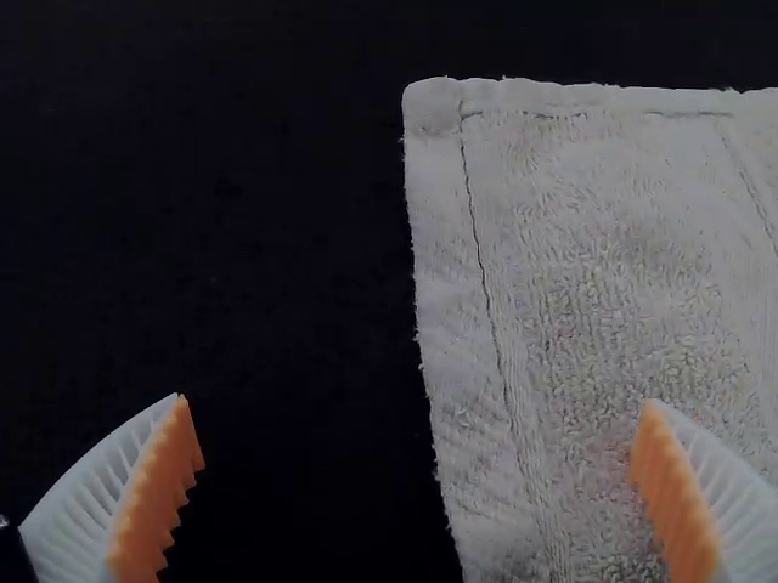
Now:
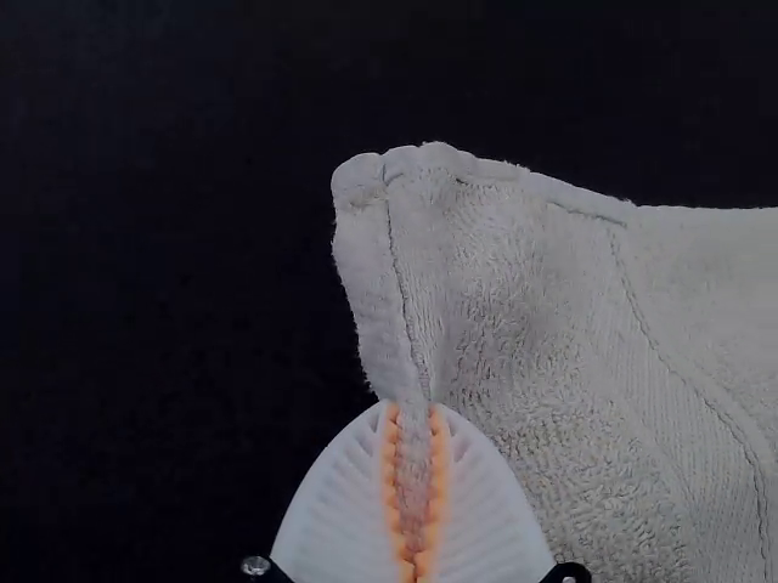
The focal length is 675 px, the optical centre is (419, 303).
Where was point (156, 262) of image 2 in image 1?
[183, 70]
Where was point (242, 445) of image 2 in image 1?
[262, 274]
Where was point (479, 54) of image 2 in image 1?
out of view
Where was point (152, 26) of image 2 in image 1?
out of view
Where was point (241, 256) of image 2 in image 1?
[288, 64]
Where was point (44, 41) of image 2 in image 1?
out of view
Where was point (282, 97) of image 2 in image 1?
out of view
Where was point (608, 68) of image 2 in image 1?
out of view
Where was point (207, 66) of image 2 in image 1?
out of view
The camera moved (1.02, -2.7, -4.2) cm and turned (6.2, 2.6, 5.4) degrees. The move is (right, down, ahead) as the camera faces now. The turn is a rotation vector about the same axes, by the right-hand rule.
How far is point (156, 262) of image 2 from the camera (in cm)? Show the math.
Match in image 1: (183, 70)
Lens distortion: too large to triangulate
Estimated depth: about 21.2 cm
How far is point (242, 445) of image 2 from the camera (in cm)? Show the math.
Match in image 1: (262, 274)
Lens distortion: too large to triangulate
Estimated depth: about 17.5 cm
